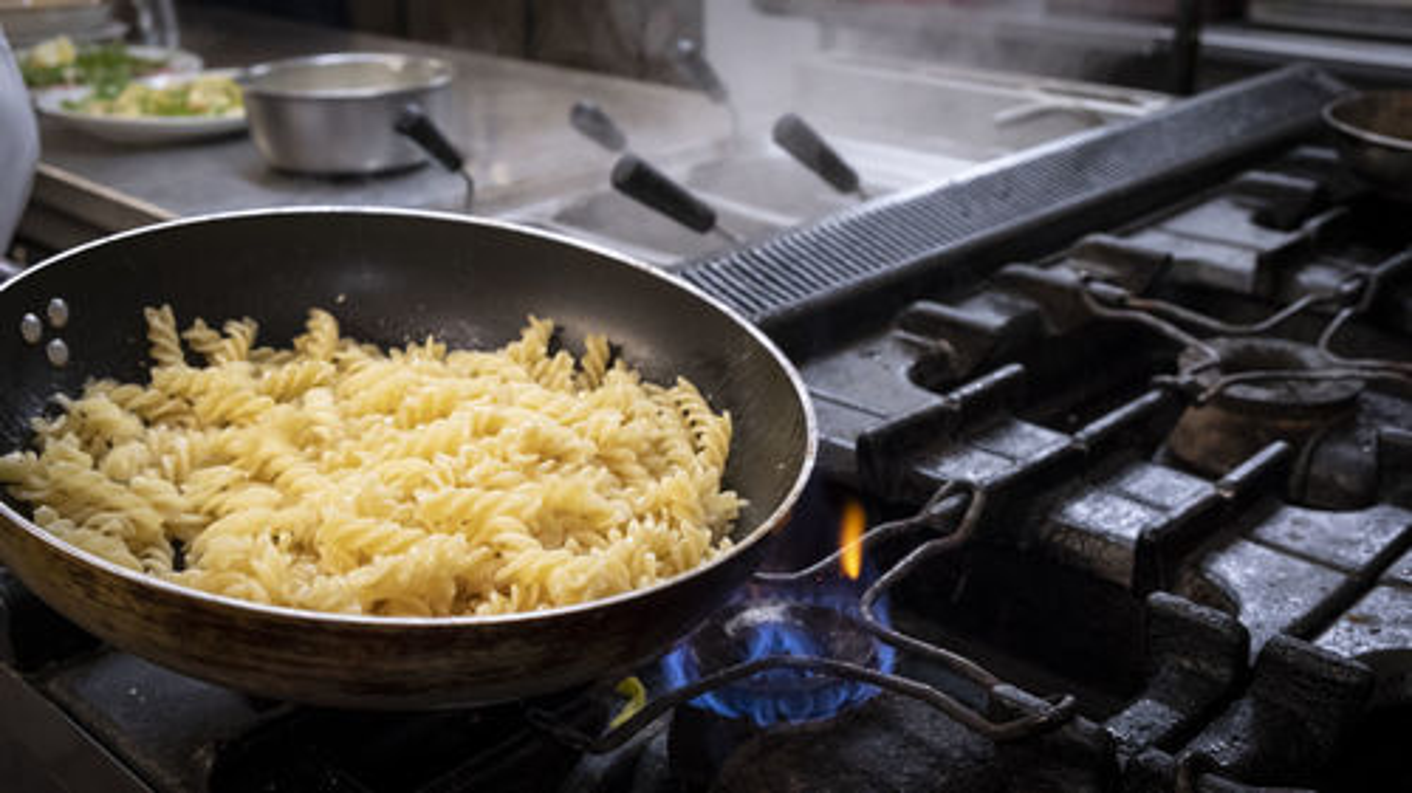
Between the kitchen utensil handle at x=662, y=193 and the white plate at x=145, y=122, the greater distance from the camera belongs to the white plate.
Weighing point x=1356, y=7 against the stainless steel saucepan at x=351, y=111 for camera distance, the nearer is the stainless steel saucepan at x=351, y=111.
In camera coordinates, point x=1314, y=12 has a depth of 2.61 m.
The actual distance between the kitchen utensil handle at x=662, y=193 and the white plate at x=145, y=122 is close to 0.78 m.
